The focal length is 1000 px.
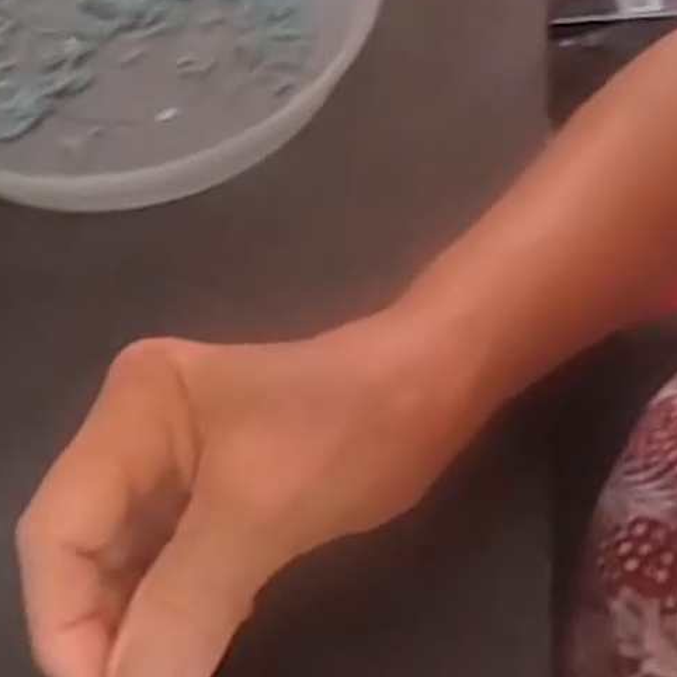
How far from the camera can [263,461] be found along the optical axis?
23.6cm

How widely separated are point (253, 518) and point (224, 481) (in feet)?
0.035

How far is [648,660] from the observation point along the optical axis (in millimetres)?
359

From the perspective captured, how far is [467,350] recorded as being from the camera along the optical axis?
262 millimetres

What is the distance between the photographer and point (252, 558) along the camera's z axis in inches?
9.29

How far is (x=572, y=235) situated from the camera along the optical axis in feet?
0.992

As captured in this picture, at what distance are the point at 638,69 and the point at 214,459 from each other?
22.0 cm

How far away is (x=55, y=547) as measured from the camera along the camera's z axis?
234 mm

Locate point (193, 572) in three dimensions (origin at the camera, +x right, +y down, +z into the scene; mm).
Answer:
(-33, 52, 235)

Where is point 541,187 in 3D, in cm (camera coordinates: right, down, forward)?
(6.4, -4.8, 31.6)

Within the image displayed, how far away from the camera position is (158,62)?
1.480 feet

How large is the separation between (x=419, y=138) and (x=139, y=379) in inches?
8.56

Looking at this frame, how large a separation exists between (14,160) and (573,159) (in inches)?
9.50

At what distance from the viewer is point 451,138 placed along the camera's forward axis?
16.73 inches

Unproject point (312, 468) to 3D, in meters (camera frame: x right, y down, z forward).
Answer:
(-0.006, 0.029, 0.236)

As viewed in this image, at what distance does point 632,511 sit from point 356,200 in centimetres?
16.5

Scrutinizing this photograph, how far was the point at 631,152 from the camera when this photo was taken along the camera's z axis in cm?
33.0

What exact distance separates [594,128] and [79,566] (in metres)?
0.217
